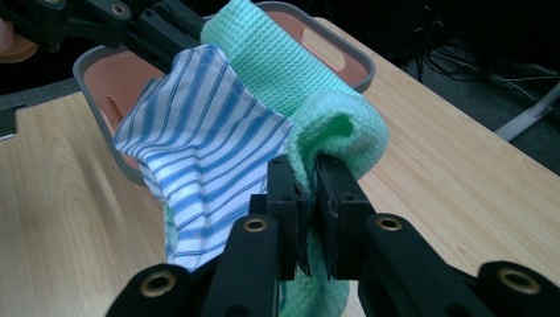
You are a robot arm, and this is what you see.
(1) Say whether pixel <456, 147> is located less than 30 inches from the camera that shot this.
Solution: yes
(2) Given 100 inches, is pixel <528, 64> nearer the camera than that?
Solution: yes
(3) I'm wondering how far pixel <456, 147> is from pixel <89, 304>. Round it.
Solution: 17 inches
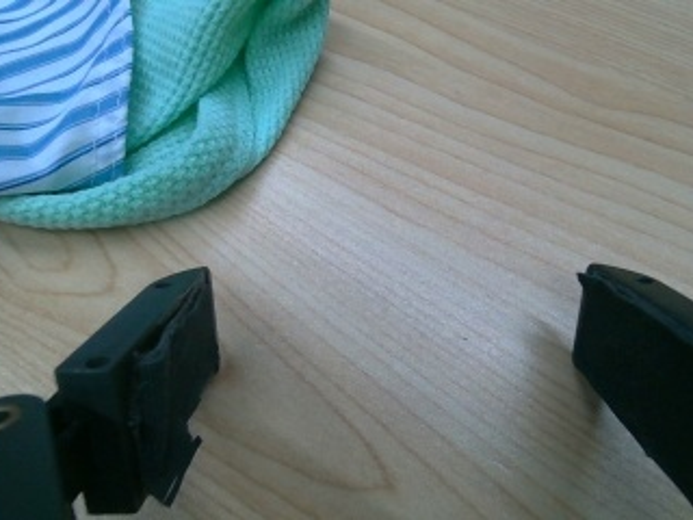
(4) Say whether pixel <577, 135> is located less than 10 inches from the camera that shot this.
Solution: yes
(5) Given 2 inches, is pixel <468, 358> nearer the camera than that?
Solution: no
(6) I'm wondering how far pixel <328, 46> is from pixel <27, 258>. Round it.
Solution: 4 inches
